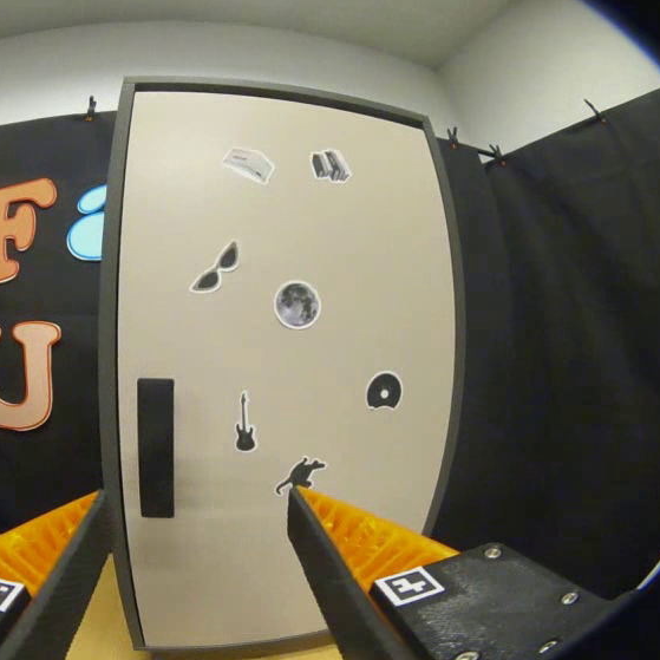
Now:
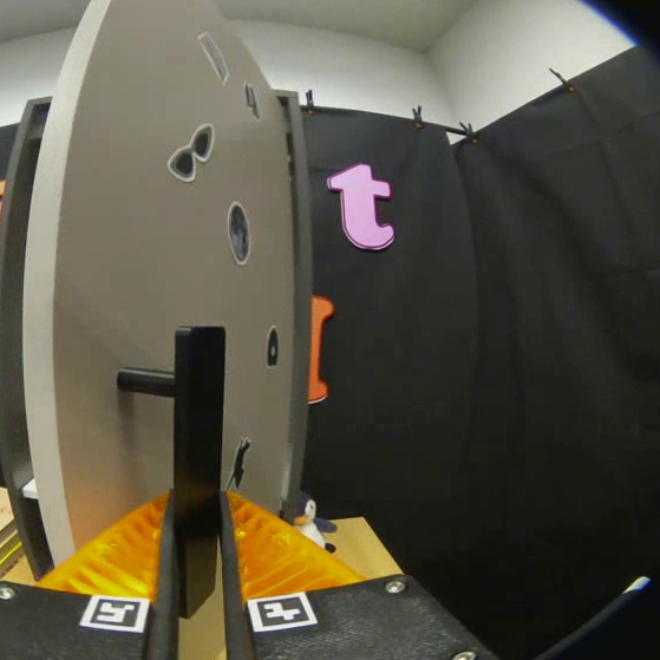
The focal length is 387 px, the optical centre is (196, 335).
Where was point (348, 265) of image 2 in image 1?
hidden
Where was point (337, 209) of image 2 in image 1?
hidden
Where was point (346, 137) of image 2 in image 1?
hidden
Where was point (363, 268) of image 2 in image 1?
hidden
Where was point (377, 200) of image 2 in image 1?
hidden
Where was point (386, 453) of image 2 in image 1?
hidden
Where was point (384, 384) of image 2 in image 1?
hidden
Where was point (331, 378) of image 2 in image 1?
hidden
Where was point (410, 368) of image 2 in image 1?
hidden
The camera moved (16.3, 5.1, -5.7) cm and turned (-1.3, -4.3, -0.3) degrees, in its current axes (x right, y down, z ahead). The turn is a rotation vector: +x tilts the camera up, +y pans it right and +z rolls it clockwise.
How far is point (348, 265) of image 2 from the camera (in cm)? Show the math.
In image 1: hidden, so can't triangulate
Depth by eye ≈ 90.0 cm
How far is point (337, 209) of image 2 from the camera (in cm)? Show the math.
In image 1: hidden, so can't triangulate
Depth by eye ≈ 90.5 cm
